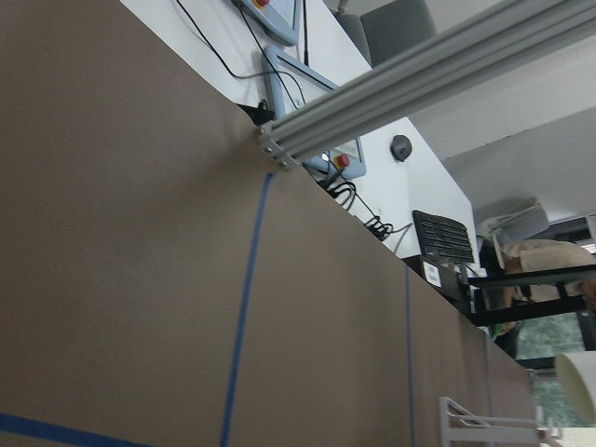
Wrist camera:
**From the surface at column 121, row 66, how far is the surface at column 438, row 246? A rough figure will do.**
It's about 105 cm.

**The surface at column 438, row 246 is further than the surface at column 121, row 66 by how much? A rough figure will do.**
84 cm.

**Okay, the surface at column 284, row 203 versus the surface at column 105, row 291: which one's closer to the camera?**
The surface at column 105, row 291, I think.

